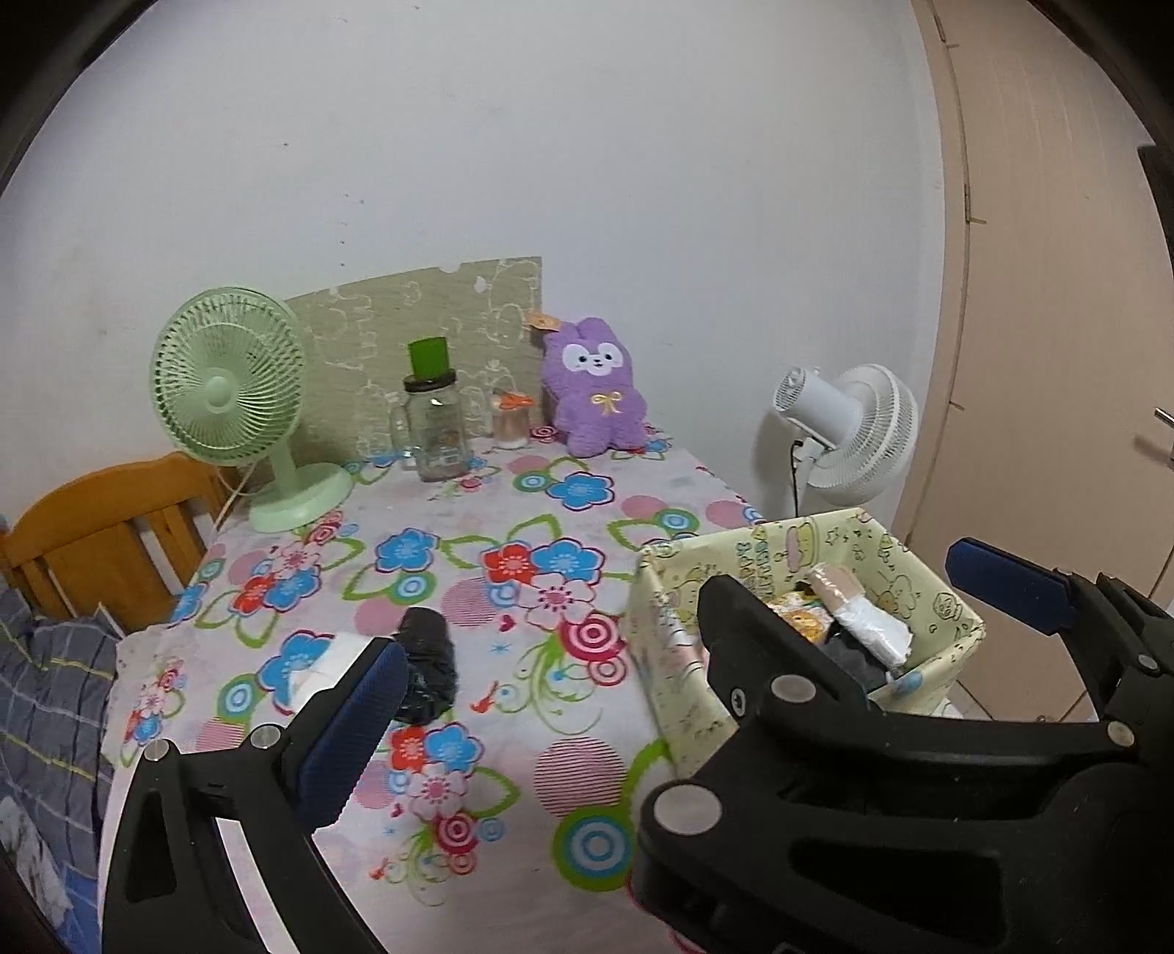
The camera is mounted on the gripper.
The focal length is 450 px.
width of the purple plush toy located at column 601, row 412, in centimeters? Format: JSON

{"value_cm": 11.5}

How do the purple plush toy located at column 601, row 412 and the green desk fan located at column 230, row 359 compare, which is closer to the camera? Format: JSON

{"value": "green desk fan"}

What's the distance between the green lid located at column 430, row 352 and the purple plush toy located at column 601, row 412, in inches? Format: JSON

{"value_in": 9.6}

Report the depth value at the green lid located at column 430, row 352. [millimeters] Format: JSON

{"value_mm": 514}

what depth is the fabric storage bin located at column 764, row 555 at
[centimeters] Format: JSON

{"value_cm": 30.3}

